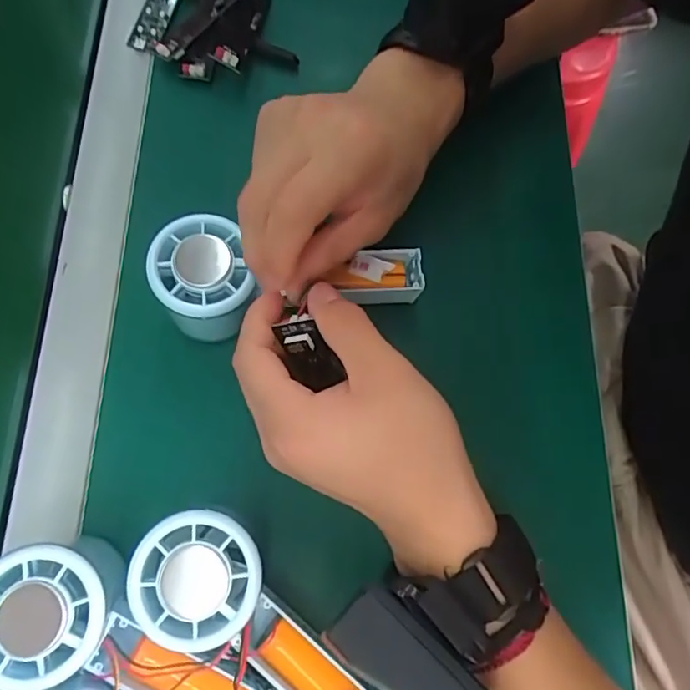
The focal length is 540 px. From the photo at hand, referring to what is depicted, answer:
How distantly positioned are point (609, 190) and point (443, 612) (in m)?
1.57

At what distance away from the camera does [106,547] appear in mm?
289

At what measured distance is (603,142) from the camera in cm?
145.2

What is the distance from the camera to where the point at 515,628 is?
0.736ft

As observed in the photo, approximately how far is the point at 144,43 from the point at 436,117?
22.9 cm

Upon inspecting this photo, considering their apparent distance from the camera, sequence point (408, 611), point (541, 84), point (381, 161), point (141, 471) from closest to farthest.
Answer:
1. point (408, 611)
2. point (381, 161)
3. point (141, 471)
4. point (541, 84)

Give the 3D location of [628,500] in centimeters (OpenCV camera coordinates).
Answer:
(20.5, 11.3, 40.5)

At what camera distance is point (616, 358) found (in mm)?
436

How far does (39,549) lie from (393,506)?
0.514 ft

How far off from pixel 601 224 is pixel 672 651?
1.37 m

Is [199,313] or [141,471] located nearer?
[199,313]

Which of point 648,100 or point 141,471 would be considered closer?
point 141,471

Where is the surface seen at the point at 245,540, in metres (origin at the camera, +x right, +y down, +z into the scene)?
(-0.045, 0.087, 0.244)

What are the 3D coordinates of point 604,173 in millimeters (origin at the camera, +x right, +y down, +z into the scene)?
(712, -473, 1504)

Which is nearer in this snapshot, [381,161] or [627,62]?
[381,161]

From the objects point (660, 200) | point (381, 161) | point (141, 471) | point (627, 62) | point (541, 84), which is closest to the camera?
point (381, 161)

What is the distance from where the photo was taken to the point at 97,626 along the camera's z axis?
9.34 inches

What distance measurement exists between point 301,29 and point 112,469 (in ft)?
1.14

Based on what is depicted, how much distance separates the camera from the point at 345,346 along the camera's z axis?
23.9cm

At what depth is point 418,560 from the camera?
0.787 ft

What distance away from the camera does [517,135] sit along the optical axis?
407 mm

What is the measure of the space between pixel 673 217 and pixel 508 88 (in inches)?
5.28

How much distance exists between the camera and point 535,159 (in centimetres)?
43.7
